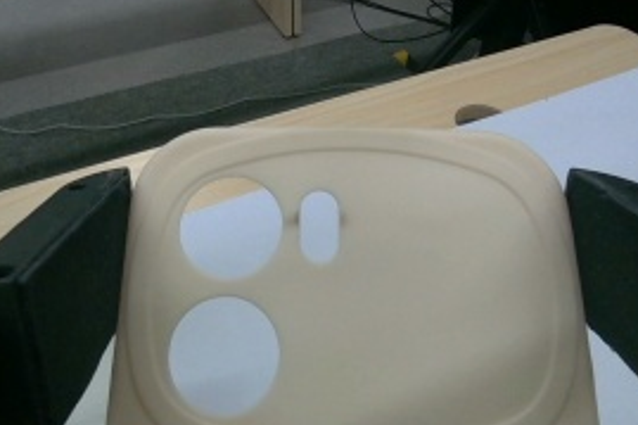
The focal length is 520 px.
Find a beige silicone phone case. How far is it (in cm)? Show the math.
Position in the image: (430, 350)
Edges: (124, 286), (577, 286)
Size in the image = 577 - 124 = 453 px
True size ≈ 7.7 cm
Distance from the camera = focal length * true size / size in the image = 520 * 7.7 / 453 = 8.8 cm
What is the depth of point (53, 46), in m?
1.807
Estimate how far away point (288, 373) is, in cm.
8.6
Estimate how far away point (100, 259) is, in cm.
8.1
